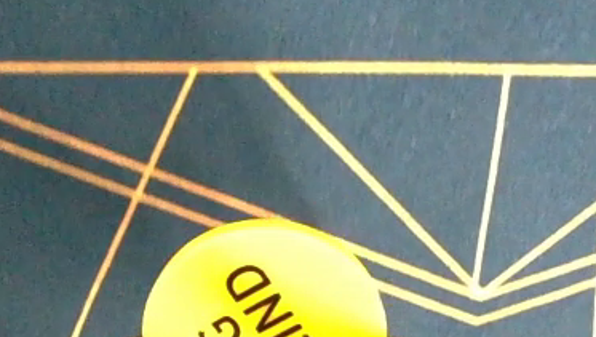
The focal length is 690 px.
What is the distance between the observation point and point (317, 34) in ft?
0.524

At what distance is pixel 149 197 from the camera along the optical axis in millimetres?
171

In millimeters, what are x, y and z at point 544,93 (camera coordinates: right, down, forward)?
(58, -17, 166)

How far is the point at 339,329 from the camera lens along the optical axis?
13.2 cm

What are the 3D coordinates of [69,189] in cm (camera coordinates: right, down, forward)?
(-5.7, 0.5, 17.0)

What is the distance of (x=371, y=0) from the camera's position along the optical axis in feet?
0.517

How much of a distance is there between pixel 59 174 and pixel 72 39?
0.109 ft

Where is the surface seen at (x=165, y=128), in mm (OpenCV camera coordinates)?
(-32, -9, 166)

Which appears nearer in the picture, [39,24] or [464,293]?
[39,24]

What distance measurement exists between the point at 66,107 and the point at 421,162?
3.38 inches

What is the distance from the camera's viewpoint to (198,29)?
0.158 meters

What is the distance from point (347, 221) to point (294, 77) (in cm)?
3.9

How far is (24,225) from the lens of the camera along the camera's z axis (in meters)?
0.173

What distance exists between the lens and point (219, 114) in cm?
16.5

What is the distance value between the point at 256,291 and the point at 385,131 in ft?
0.190

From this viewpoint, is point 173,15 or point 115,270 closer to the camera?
point 173,15

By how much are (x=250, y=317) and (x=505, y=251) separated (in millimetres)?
81

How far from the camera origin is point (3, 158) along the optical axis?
0.166 m

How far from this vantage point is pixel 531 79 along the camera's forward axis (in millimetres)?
165

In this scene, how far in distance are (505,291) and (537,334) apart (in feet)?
0.059

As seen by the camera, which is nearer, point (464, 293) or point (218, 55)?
point (218, 55)
